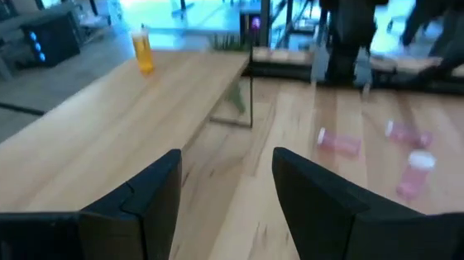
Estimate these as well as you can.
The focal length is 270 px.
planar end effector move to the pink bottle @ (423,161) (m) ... 0.261 right, then 0.111 down
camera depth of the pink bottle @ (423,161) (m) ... 0.326
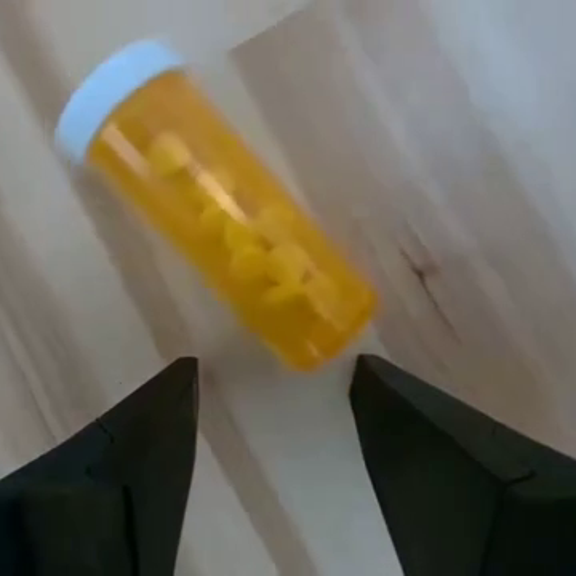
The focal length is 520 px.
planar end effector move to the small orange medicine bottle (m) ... 0.005 left, then 0.025 up
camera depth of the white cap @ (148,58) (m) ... 0.101
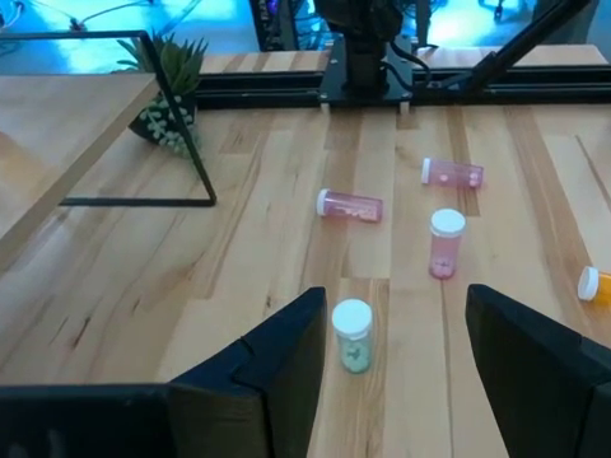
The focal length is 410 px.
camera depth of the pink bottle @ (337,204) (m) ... 0.410
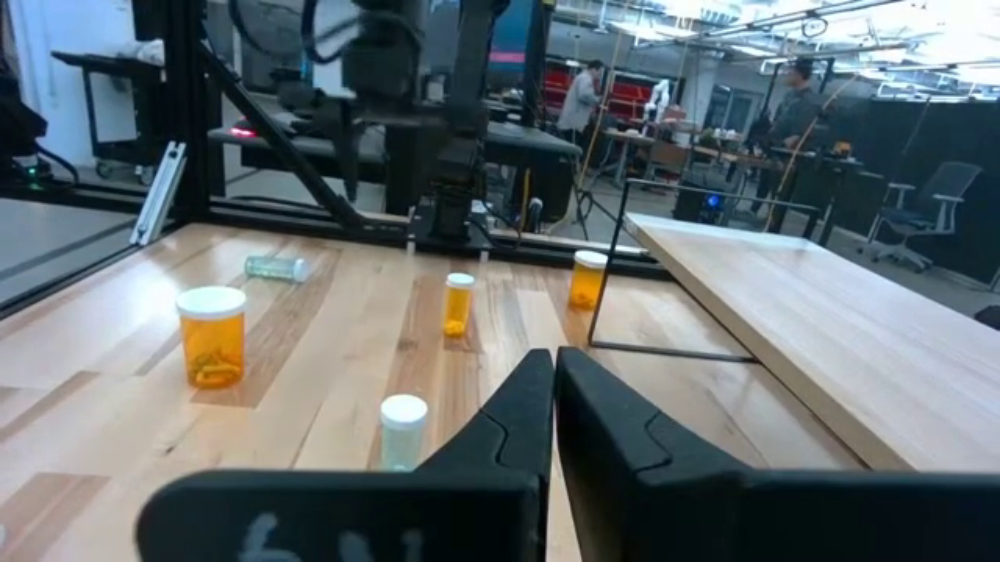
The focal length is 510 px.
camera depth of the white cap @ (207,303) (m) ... 0.358
